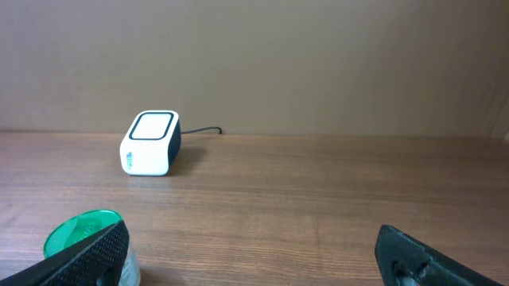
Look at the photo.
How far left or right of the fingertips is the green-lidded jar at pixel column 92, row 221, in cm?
left 15.7

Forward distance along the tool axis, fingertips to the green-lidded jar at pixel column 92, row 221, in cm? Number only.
12.3

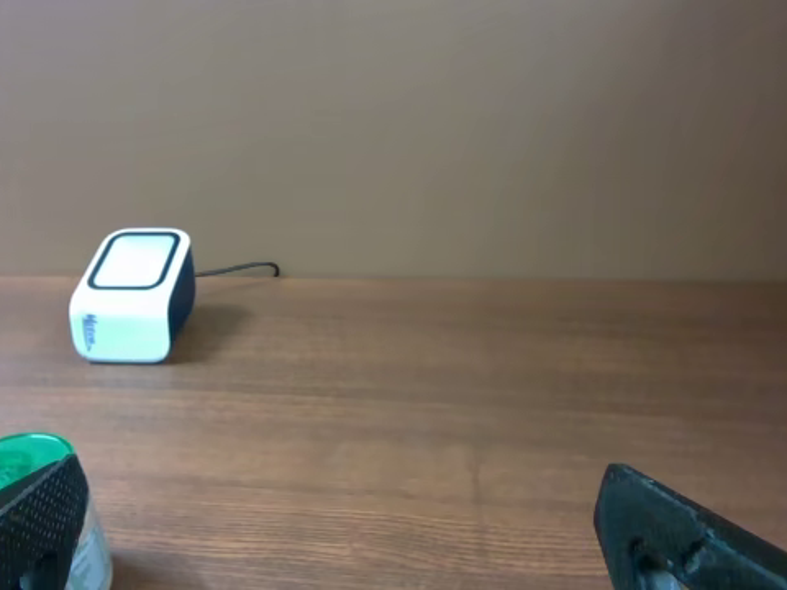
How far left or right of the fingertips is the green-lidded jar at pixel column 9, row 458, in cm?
left 15.9

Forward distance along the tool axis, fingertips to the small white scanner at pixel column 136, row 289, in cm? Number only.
35.7

